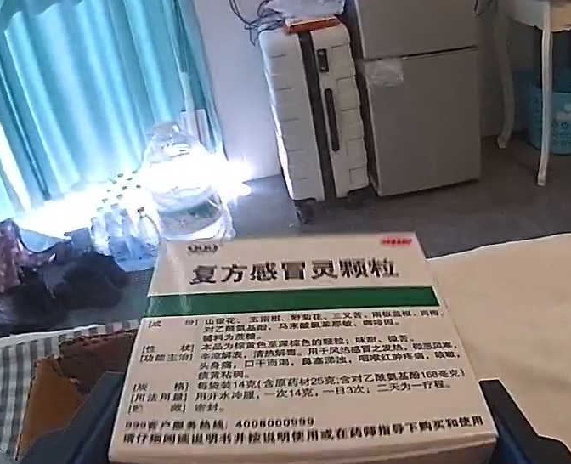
Give the 3D distance separating the cardboard box seen at 65,396 and point 176,78. I need it in meters.
About 1.79 m, straight-line.
camera to the cardboard box seen at 65,396 distance pls
I need it in meters.
Estimated at 0.29 m.
depth from camera for point 508,210
I need it in meters.
Point 508,210 sits about 1.60 m away.
Give the 3D distance separating point 59,278 and point 565,161. I need it in meters.
Roughly 1.84 m in a straight line.
what is distance of point 59,278 to the camera
I need it in meters.
Somewhere near 1.55 m.
What distance is point 176,78 from the camera at? I need it in meters.
It's 1.92 m away.
Estimate the camera's range to point 191,362. I need it in meters.
It's roughly 0.11 m from the lens.
